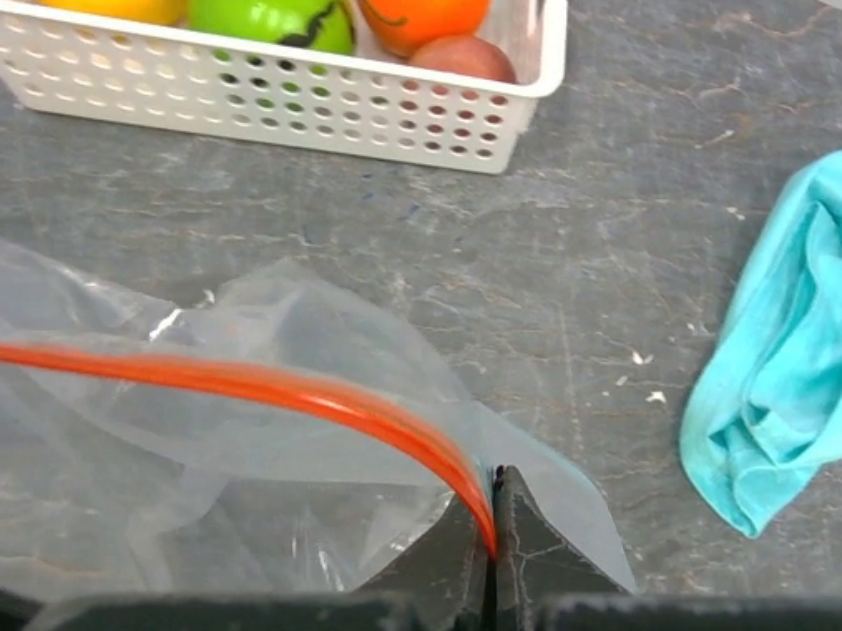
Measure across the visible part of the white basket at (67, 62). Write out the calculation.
Actual size: about 28.2 cm
Edge pixels: (9, 86), (557, 86)
Size in the image = 557 - 9 = 548 px
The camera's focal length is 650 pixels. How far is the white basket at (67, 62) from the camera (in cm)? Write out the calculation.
Depth = focal length * actual size / size in the image = 650 * 28.2 / 548 = 33.4 cm
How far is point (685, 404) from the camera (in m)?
0.377
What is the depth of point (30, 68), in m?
0.316
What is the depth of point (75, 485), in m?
0.307
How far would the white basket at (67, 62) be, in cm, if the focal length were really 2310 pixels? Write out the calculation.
Depth = focal length * actual size / size in the image = 2310 * 28.2 / 548 = 118.9 cm
